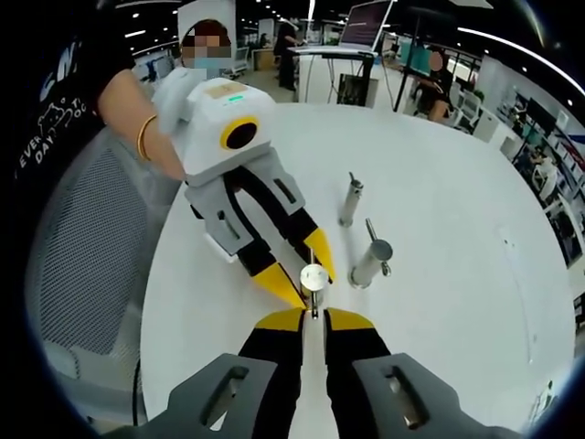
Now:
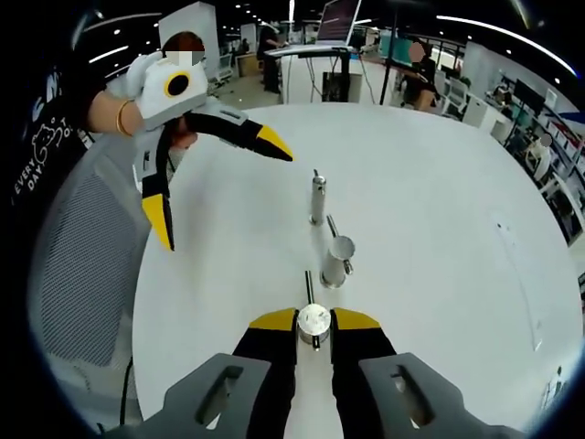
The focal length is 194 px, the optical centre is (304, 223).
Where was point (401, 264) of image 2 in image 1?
[420, 270]
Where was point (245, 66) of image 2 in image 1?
[260, 60]
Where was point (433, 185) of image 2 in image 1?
[449, 197]
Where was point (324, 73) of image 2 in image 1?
[341, 75]
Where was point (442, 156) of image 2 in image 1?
[458, 170]
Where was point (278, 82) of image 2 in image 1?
[293, 80]
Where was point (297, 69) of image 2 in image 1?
[318, 69]
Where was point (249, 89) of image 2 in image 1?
[264, 83]
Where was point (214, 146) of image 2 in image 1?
hidden
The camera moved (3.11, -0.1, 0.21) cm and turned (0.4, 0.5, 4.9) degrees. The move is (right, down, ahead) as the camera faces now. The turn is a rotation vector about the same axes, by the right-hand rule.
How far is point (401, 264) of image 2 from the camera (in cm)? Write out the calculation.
In image 1: (420, 270)
Lens distortion: too large to triangulate
Depth by eye ≈ 19.3 cm
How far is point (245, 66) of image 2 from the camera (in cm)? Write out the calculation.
In image 1: (260, 60)
Lens distortion: too large to triangulate
Depth by eye ≈ 328.8 cm
